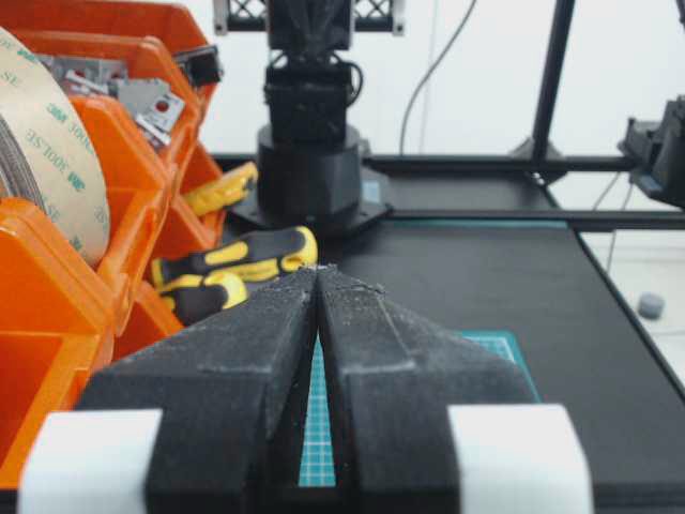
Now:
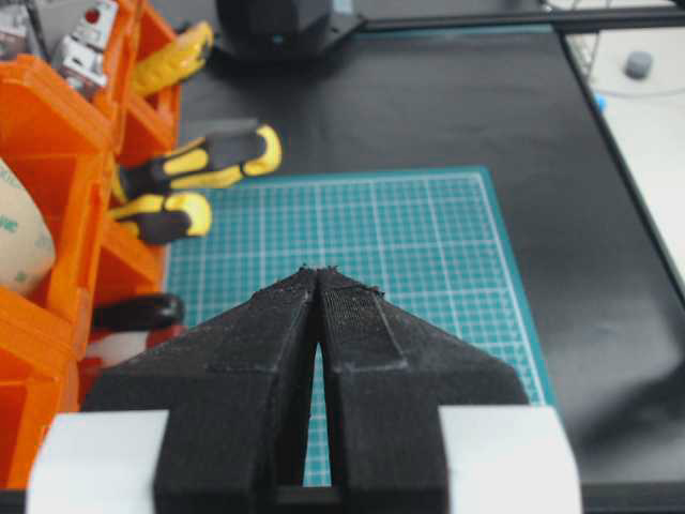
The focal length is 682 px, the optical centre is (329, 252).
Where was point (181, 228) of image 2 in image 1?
[216, 304]
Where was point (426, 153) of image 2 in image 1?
[451, 318]
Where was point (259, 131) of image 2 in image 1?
[298, 229]
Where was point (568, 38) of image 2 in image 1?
[583, 234]
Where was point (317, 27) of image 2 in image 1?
[347, 211]
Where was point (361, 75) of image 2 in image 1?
[387, 252]
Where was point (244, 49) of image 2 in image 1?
[279, 225]
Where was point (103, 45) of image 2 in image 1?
[168, 129]
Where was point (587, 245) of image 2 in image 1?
[619, 407]
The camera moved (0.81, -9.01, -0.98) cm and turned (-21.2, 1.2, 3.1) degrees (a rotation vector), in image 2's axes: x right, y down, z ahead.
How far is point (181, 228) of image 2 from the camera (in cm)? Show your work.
In image 1: (216, 304)
Lens distortion: small
Corrected for the turn = (216, 304) rotated by (21.2, -1.2, -3.1) degrees = (192, 52)
Shift in y = 52 − 228 = -176 px
Pixels from centre = 52 − 252 = -200 px
Depth = (focal length × move down − pixels from centre × move ahead) / shift = (682 × (-9.01) − (-200) × (-0.98)) / (-176) = (-6144.82 − 196) / (-176) = -6340.82 / (-176) = 36.0 cm
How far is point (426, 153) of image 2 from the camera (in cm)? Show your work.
In image 1: (451, 318)
Lens distortion: small
Corrected for the turn = (451, 318) rotated by (21.2, -1.2, -3.1) degrees = (437, 54)
Shift in y = 54 − 153 = -99 px
Pixels from centre = 54 − 252 = -198 px
Depth = (focal length × move down − pixels from centre × move ahead) / shift = (682 × (-9.01) − (-198) × (-0.98)) / (-99) = (-6144.82 − 194.04) / (-99) = -6338.86 / (-99) = 64.0 cm
